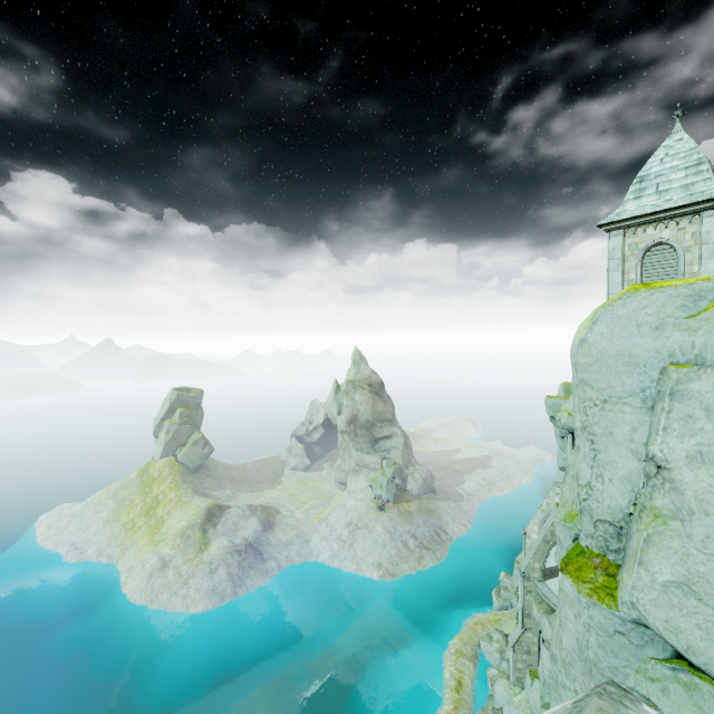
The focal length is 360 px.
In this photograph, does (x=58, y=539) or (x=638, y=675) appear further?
(x=58, y=539)

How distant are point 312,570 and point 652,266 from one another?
58.9 m

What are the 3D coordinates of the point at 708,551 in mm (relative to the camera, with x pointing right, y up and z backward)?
(3826, -2116, -3881)

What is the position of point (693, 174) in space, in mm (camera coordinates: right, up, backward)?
(17872, 9692, -18969)

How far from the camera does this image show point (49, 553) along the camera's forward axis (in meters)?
62.1

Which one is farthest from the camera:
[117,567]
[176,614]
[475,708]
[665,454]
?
[117,567]

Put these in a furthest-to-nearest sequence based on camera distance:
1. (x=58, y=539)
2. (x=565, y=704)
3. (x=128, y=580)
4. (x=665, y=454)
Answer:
(x=58, y=539) > (x=128, y=580) > (x=665, y=454) > (x=565, y=704)

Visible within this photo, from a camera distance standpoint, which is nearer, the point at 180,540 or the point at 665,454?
the point at 665,454

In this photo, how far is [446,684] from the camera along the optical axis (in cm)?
3684

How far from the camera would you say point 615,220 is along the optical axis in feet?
68.4

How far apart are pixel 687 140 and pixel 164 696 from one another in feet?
220

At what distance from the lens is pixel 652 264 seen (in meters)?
20.0

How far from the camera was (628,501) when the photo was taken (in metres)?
5.00

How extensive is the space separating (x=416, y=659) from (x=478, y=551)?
79.0ft

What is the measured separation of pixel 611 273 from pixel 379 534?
51332 mm

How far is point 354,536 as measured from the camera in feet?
194

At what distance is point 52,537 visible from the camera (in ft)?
216

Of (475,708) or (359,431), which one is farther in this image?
(359,431)

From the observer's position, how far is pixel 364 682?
4066 centimetres

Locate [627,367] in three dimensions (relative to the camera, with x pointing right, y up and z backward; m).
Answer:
(3.85, -0.15, -5.07)

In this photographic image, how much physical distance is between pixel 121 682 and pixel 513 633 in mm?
45636

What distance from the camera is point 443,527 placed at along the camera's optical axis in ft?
212

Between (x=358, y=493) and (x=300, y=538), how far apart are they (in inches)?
498
